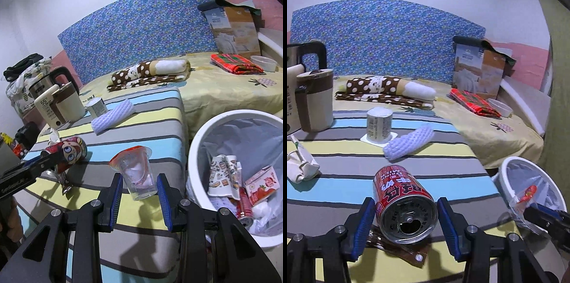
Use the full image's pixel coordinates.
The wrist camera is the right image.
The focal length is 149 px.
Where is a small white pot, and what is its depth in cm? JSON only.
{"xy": [379, 125], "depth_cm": 26.2}
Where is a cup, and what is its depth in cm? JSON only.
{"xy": [526, 197], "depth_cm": 12.9}
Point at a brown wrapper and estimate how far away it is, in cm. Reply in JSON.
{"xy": [405, 252], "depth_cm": 13.2}
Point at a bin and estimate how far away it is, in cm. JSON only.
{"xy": [504, 166], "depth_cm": 28.4}
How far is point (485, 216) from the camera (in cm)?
18.8
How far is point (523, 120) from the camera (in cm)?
90.5
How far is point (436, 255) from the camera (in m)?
0.141
